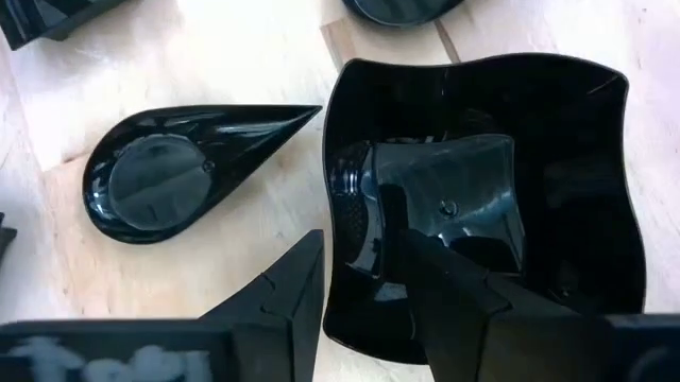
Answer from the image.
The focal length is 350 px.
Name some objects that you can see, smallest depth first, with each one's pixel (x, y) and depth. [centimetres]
black teardrop-shaped dish: [514, 162], 12.2 cm
black teardrop-shaped dish: [155, 173], 13.1 cm

